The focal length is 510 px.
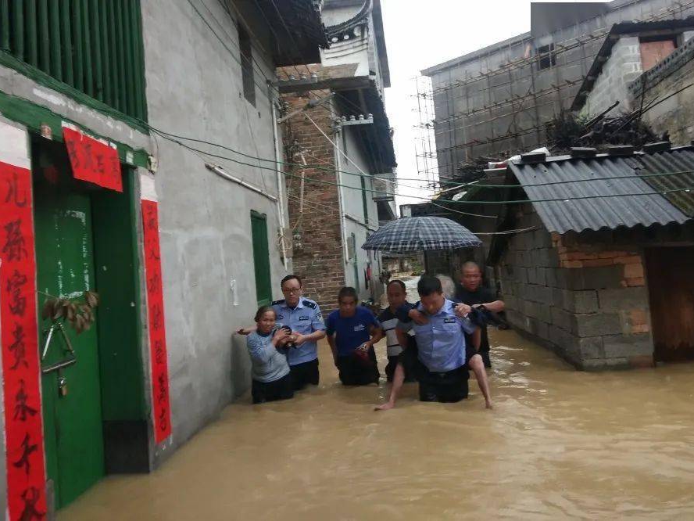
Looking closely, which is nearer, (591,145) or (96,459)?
(96,459)

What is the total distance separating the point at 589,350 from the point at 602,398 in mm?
1364

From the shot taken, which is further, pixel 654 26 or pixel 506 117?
pixel 506 117

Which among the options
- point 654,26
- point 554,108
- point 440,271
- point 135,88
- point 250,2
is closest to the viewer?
point 135,88

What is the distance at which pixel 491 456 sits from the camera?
387cm

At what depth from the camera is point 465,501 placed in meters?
3.17

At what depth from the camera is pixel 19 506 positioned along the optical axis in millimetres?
2577

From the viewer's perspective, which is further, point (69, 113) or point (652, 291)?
point (652, 291)

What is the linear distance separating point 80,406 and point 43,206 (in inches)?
56.1

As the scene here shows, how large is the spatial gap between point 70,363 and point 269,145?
616 cm

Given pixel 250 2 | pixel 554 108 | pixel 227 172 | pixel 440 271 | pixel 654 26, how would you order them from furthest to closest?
pixel 554 108, pixel 440 271, pixel 654 26, pixel 250 2, pixel 227 172

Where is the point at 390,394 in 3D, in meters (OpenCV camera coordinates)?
(0.48, 1.49, 5.67)

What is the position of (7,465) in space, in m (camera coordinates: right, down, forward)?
(-1.69, 1.02, 2.52)

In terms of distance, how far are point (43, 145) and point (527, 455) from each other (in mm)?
4048

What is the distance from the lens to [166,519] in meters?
3.15

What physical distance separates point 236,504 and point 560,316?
5.70 meters

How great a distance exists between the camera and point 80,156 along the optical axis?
10.7 ft

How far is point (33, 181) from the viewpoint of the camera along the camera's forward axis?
11.0 ft

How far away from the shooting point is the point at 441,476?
355cm

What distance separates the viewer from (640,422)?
4.59 metres

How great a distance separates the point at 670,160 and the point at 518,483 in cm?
649

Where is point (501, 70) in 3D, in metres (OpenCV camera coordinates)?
(7.93, -9.74, 26.18)

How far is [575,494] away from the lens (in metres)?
3.18
